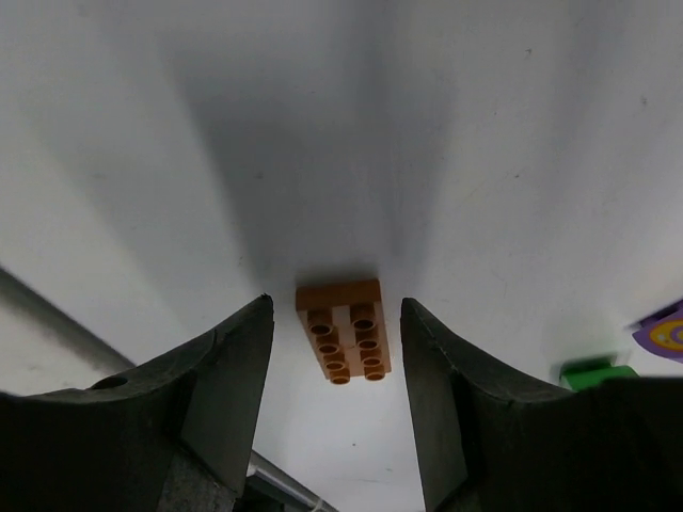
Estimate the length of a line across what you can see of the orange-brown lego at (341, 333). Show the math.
True size ≈ 3.0 cm
Edges: (309, 337), (384, 328)
Size in pixels = √((384 - 309)² + (337 - 328)²) = 76 px
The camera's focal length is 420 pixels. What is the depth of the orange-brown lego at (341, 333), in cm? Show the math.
Distance from the camera = focal length × true size / size in pixels = 420 × 3.0 / 76 = 16.6 cm
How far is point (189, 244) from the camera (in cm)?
13.4
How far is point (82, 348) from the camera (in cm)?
17.7
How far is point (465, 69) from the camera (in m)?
0.095
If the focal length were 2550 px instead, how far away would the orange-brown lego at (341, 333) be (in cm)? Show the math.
Distance from the camera = focal length × true size / size in pixels = 2550 × 3.0 / 76 = 100.7 cm
